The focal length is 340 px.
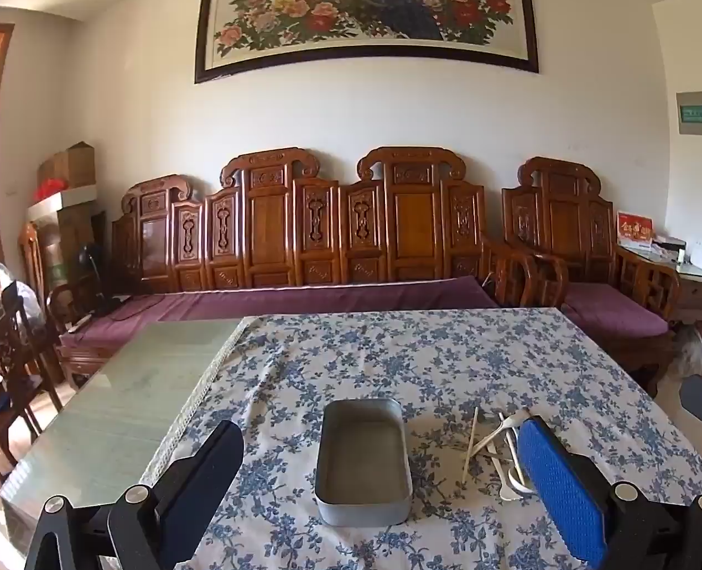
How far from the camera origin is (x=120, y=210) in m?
1.75

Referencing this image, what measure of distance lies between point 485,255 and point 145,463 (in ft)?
5.00

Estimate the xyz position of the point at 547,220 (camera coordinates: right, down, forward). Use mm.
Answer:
(1000, -360, 1532)

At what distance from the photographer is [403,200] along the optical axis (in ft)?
5.24

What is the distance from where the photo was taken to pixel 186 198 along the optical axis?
1679 millimetres

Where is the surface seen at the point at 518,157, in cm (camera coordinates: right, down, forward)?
(84.6, -69.4, 153.8)

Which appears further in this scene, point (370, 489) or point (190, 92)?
point (190, 92)

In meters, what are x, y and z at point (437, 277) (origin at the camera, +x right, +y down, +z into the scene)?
(0.416, -0.041, 1.614)

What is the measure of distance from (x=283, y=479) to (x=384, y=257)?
128.5 cm

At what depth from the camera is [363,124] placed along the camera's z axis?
1566 millimetres

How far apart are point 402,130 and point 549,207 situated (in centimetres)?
84.5

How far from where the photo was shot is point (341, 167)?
5.367 feet

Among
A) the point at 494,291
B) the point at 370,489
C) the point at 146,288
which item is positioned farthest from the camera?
the point at 146,288

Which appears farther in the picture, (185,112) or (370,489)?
(185,112)

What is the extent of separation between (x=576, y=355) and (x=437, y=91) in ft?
4.60

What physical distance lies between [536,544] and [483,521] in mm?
82

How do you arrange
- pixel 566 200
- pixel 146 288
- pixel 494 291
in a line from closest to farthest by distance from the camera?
pixel 494 291, pixel 566 200, pixel 146 288

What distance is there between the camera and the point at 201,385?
26.70 inches

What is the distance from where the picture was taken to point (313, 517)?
14.57 inches

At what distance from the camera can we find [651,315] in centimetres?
105.5

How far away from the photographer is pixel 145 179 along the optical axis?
1.70 m

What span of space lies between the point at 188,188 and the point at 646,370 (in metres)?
2.45
